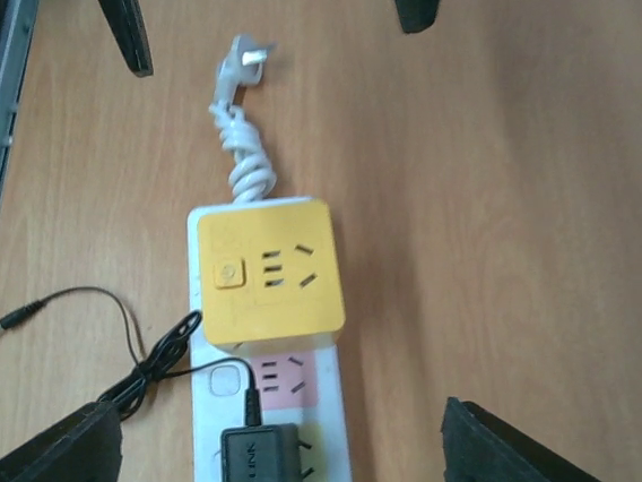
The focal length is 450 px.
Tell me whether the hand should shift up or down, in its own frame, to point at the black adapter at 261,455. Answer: The gripper should go down.
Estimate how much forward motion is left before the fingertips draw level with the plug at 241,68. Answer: 26.7 centimeters in the pointing direction.
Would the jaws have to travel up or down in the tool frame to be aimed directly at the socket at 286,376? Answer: You'd move down.
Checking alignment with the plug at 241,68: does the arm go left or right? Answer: Confirmed: left.
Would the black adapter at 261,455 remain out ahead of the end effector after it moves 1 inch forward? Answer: Yes
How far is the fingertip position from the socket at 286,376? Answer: Something like 14.0 centimeters.
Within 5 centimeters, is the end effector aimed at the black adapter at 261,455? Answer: No
